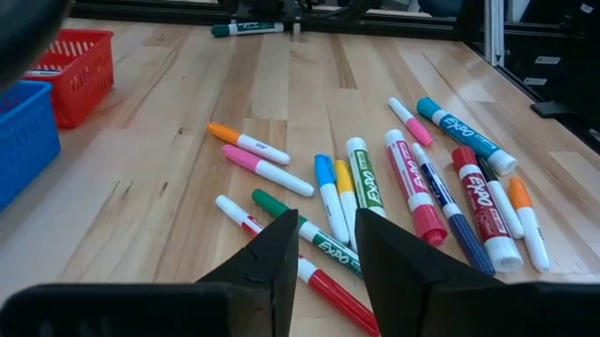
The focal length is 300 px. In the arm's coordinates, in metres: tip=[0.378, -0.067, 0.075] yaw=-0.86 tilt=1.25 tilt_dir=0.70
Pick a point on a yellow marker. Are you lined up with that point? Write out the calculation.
Yellow marker: pixel (344, 183)
Where the gripper would land if lowered straight down: (317, 330)
Gap right in the image ≈ 0.024 m
Gap up in the image ≈ 0.102 m
Image right, in the arm's axes = (cos(yaw), sin(yaw)) = (cos(-0.86), sin(-0.86)) = (0.652, -0.758)
Image up, in the arm's axes = (-sin(yaw), cos(yaw)) = (0.758, 0.652)
Move = gap right × image right + gap up × image up = 0.024 × (0.652, -0.758) + 0.102 × (0.758, 0.652) = (0.093, 0.048) m
Target = tip + move = (0.378, -0.067) + (0.093, 0.048) = (0.471, -0.019) m
Length of the move = √(0.093² + 0.048²) = 0.105 m
Lined up (within 0.02 m)? 0.105 ≥ 0.02, so no
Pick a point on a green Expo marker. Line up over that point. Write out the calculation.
Green Expo marker: pixel (340, 253)
Where the gripper would land if lowered straight down: (317, 330)
Gap right in the image ≈ 0.015 m
Gap up in the image ≈ 0.042 m
Image right, in the arm's axes = (cos(yaw), sin(yaw)) = (cos(-0.86), sin(-0.86)) = (0.652, -0.758)
Image up, in the arm's axes = (-sin(yaw), cos(yaw)) = (0.758, 0.652)
Move = gap right × image right + gap up × image up = 0.015 × (0.652, -0.758) + 0.042 × (0.758, 0.652) = (0.042, 0.016) m
Target = tip + move = (0.378, -0.067) + (0.042, 0.016) = (0.420, -0.051) m
Length of the move = √(0.042² + 0.016²) = 0.045 m
Lined up to begin with (within 0.02 m)? 0.045 ≥ 0.02, so no
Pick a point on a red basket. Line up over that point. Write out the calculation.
Red basket: pixel (86, 82)
Where the gripper would land if lowered straight down: (317, 330)
Gap right in the image ≈ -0.215 m
Gap up in the image ≈ 0.202 m
Image right, in the arm's axes = (cos(yaw), sin(yaw)) = (cos(-0.86), sin(-0.86)) = (0.652, -0.758)
Image up, in the arm's axes = (-sin(yaw), cos(yaw)) = (0.758, 0.652)
Move = gap right × image right + gap up × image up = -0.215 × (0.652, -0.758) + 0.202 × (0.758, 0.652) = (0.013, 0.295) m
Target = tip + move = (0.378, -0.067) + (0.013, 0.295) = (0.391, 0.228) m
Length of the move = √(0.013² + 0.295²) = 0.295 m
Lined up to begin with (within 0.02 m)? 0.295 ≥ 0.02, so no
